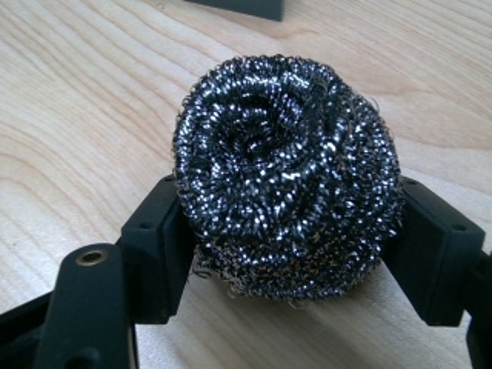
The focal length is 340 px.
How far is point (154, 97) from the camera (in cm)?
13.5
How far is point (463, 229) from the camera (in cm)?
6.8
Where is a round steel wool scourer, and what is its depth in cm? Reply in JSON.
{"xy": [289, 203], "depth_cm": 6.2}
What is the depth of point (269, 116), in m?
0.071
